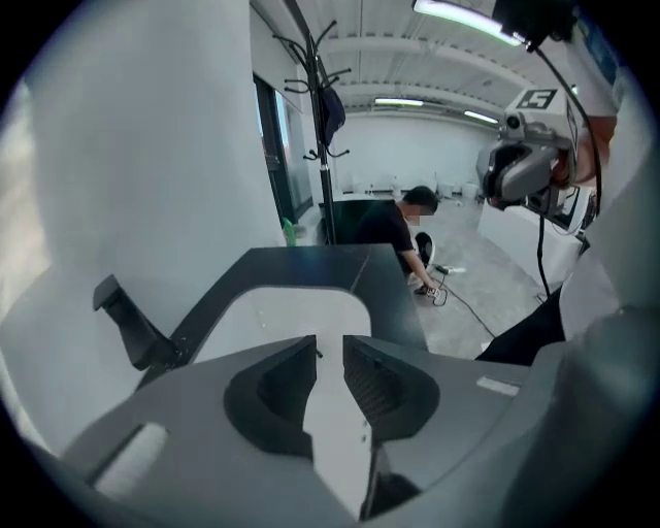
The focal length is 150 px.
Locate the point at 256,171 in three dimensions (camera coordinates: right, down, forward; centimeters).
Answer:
(-30.8, -37.6, 55.1)

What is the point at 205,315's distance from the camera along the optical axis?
28.1 centimetres

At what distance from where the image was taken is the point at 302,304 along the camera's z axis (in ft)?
1.086

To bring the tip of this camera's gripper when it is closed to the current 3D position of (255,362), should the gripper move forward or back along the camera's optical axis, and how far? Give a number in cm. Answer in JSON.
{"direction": "back", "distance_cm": 4.7}

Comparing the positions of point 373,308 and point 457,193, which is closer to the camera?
point 373,308

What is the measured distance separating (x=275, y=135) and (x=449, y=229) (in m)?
2.977

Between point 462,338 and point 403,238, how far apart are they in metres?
1.005

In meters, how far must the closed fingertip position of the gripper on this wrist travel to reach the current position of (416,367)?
0.063

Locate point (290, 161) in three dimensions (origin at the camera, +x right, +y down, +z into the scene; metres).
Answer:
(-0.446, -1.111, 1.496)

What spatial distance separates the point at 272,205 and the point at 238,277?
44.6 centimetres

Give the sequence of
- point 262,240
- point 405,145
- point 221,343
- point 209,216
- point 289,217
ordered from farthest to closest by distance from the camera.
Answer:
point 405,145 → point 289,217 → point 262,240 → point 209,216 → point 221,343

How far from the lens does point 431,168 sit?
144.14 inches

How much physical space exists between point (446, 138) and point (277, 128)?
4885mm

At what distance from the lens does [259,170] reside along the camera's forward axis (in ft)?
1.873

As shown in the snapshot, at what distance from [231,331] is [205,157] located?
460 mm

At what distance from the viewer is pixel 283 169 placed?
135.2 cm

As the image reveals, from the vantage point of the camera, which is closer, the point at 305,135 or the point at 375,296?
the point at 375,296

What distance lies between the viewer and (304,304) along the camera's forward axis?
13.00 inches

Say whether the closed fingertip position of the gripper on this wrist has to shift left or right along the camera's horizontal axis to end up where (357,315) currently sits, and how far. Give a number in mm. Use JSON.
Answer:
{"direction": "right", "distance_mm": 42}

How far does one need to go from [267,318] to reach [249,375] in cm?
32.9

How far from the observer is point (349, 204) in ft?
4.591

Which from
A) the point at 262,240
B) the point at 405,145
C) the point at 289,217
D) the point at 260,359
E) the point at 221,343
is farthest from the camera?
the point at 405,145

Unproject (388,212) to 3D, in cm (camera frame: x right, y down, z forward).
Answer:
(40.1, -35.2, 102.9)

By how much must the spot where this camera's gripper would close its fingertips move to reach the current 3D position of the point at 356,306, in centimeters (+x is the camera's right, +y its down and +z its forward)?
(4.0, 3.1, 18.0)

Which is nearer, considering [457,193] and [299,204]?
[299,204]

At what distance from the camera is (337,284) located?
1.077 ft

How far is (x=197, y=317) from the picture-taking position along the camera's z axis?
0.900 feet
